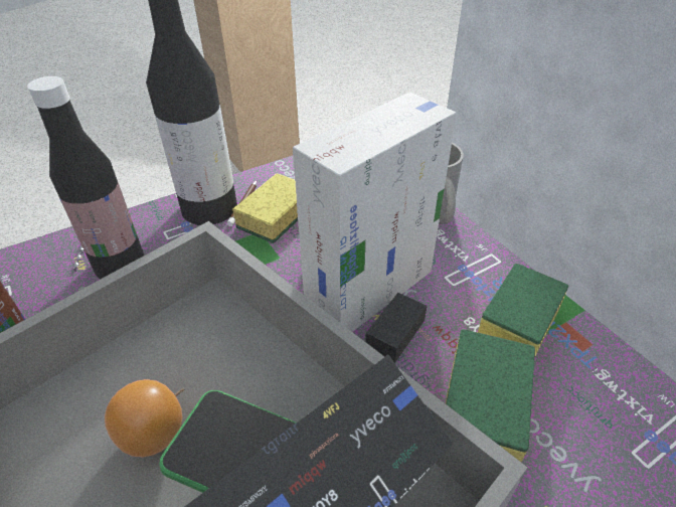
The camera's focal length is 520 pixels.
greater camera distance (the bottle seen at (x=86, y=182), pixel (x=406, y=134)): The bottle seen at (x=86, y=182)
greater camera distance (pixel (x=108, y=89), the sponge seen at (x=494, y=388)): Pixel (x=108, y=89)
greater camera distance (pixel (x=155, y=240), pixel (x=399, y=440)): Pixel (x=155, y=240)
